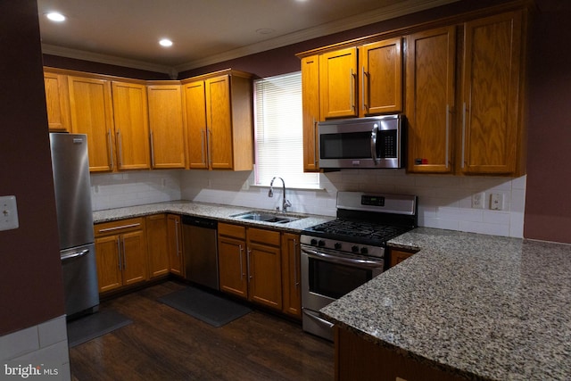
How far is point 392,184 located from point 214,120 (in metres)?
2.07

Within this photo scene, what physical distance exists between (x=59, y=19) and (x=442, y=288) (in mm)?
3536

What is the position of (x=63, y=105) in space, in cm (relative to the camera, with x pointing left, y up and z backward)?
(224, 86, -362)

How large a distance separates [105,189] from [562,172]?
4.44 metres

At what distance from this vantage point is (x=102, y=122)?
154 inches

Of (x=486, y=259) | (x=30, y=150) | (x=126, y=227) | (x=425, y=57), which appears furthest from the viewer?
(x=126, y=227)

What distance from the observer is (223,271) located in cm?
371

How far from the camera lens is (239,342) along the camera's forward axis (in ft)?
9.51

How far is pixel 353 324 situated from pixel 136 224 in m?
3.26

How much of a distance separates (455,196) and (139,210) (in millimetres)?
3352

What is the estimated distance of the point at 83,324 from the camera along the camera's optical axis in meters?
3.29

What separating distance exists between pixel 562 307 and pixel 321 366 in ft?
5.35

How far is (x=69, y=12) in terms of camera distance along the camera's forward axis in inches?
114

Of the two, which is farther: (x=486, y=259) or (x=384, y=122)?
(x=384, y=122)

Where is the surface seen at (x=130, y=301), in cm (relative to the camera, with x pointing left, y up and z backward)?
(164, -117, -379)

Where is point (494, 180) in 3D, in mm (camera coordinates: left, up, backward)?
(-1520, 71, -2604)

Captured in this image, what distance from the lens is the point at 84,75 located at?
3754 mm

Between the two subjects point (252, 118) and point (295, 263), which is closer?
point (295, 263)

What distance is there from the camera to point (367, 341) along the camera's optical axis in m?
1.34

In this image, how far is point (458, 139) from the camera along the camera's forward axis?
2.44 m

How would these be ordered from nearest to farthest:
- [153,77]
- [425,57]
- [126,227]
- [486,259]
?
[486,259] < [425,57] < [126,227] < [153,77]

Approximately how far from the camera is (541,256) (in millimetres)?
2107

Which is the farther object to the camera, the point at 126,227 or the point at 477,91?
the point at 126,227
